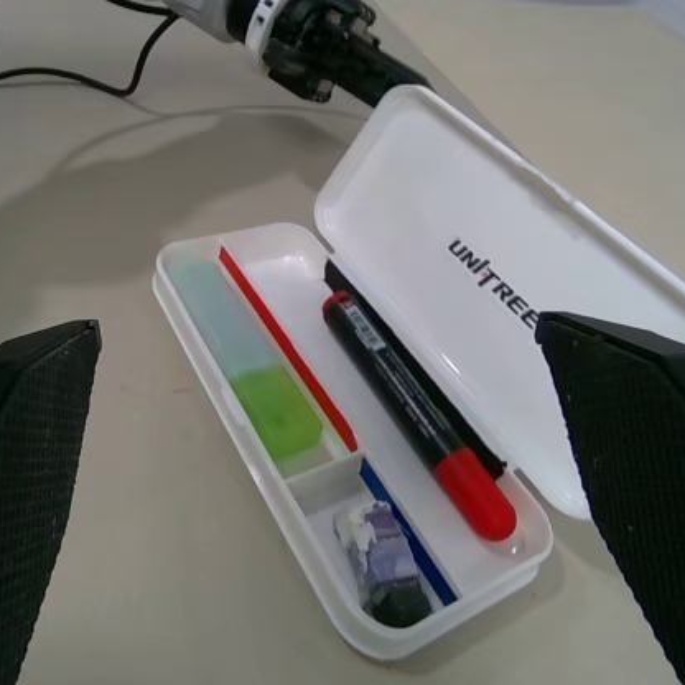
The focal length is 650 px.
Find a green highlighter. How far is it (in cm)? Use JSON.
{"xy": [280, 412], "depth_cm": 26.5}
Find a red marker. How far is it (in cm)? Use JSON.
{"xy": [455, 466], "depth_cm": 24.6}
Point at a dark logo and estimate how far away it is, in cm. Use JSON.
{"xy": [481, 269], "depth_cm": 27.2}
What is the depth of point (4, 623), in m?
0.07
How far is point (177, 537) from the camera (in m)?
0.23
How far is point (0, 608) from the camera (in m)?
0.07
